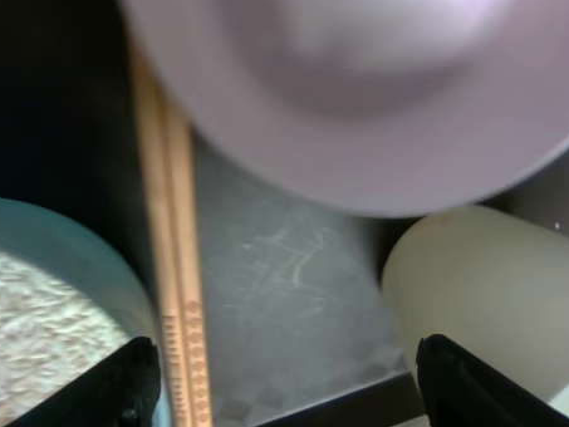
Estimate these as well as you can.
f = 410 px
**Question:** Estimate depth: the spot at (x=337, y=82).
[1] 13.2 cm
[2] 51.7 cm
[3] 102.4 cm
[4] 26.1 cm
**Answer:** [1] 13.2 cm

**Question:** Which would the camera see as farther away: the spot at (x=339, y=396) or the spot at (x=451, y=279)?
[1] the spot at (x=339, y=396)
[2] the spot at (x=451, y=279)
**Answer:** [1] the spot at (x=339, y=396)

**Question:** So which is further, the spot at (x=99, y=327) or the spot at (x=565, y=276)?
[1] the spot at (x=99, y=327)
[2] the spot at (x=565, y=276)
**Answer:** [1] the spot at (x=99, y=327)

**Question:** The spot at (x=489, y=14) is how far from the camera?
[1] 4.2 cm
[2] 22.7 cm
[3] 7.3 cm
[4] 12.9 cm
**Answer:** [4] 12.9 cm

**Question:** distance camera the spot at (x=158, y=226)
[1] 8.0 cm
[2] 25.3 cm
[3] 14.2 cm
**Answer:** [3] 14.2 cm

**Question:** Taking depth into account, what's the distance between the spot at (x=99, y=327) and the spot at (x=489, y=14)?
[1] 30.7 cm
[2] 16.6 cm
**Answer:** [2] 16.6 cm

